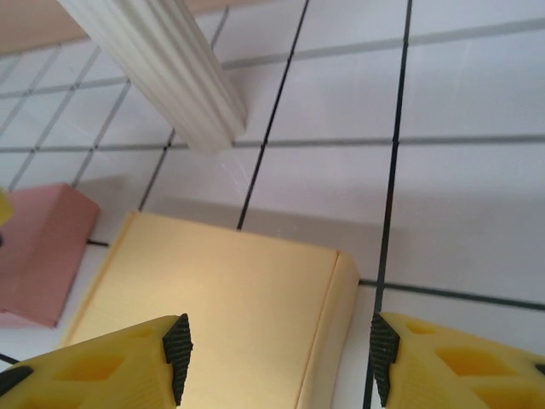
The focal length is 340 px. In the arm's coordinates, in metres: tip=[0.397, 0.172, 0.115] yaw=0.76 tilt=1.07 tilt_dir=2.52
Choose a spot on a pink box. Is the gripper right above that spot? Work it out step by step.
Pink box: at (49, 226)
Where the gripper would land: (342, 372)
Gap right in the image ≈ -0.204 m
Gap up in the image ≈ 0.107 m
Image right, in the arm's axes = (cos(yaw), sin(yaw)) = (cos(0.76), sin(0.76)) = (0.725, 0.689)
Image up, in the arm's axes = (-sin(yaw), cos(yaw)) = (-0.689, 0.725)
Move = gap right · image right + gap up · image up = -0.204 · (0.725, 0.689) + 0.107 · (-0.689, 0.725) = (-0.222, -0.063) m
Target = tip + move = (0.397, 0.172) + (-0.222, -0.063) = (0.175, 0.109) m
Distance to move = √((-0.222)² + (-0.063)²) = 0.231 m
Lined up (within 0.02 m)? 0.231 ≥ 0.02, so no
